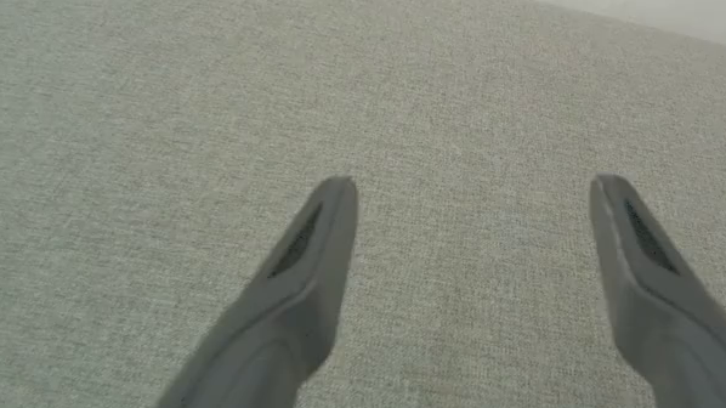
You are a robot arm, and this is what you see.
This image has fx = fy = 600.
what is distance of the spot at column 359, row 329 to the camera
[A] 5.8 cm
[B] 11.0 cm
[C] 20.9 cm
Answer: C
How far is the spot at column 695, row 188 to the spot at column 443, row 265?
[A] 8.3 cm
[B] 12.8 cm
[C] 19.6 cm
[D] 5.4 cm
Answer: B
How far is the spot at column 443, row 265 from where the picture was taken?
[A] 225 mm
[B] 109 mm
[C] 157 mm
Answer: A
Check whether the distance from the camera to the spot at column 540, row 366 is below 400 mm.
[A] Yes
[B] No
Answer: A
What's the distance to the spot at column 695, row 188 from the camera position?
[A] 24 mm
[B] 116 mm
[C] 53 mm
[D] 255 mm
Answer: D
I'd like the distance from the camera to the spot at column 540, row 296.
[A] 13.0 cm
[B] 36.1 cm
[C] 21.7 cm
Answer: C
